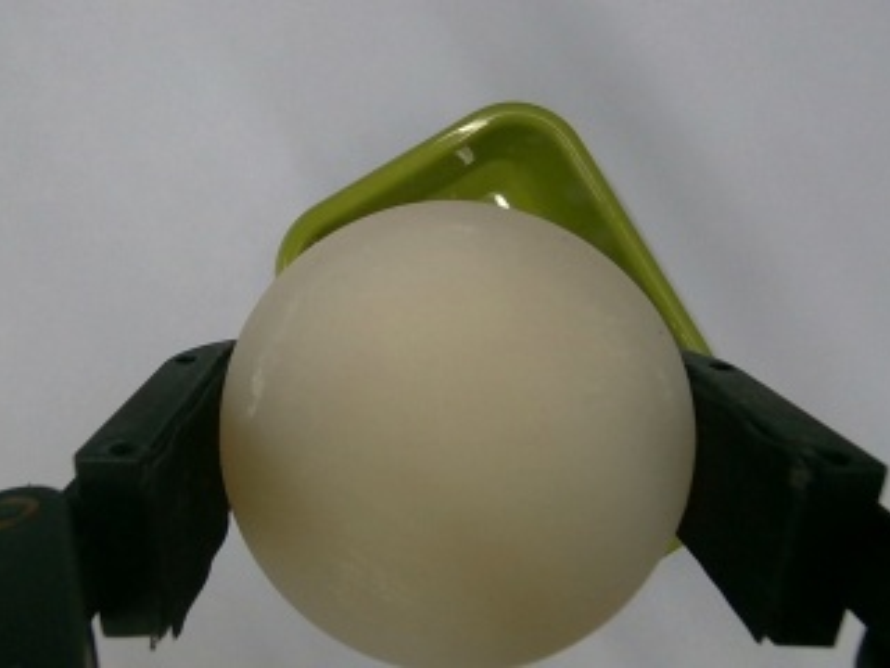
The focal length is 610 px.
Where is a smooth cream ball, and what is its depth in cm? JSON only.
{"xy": [460, 418], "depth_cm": 7.3}
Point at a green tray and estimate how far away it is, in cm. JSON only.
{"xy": [507, 160], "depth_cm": 18.0}
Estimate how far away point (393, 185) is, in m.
0.16
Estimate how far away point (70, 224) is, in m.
0.20
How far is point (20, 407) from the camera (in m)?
0.20
